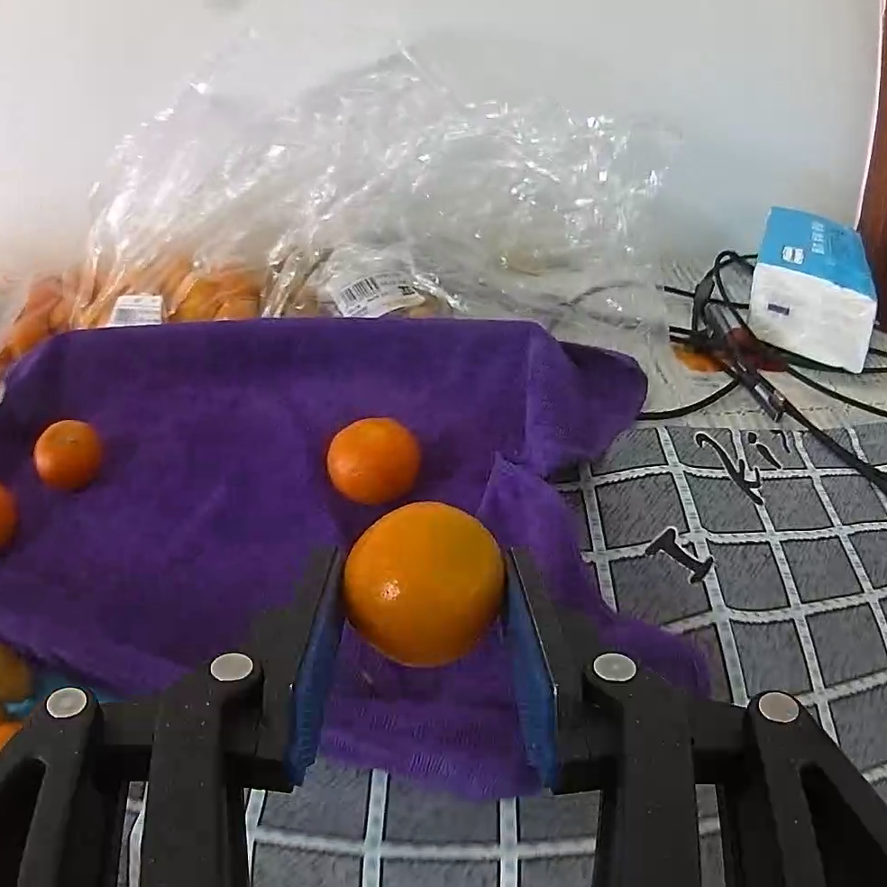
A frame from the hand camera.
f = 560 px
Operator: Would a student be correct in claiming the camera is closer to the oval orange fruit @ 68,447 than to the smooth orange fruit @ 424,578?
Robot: No
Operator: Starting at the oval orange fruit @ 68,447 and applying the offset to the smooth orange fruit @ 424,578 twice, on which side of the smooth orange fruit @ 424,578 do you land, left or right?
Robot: Right
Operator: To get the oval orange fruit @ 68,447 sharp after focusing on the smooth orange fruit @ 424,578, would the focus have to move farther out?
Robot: Yes
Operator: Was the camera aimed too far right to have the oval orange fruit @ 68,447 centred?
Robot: Yes
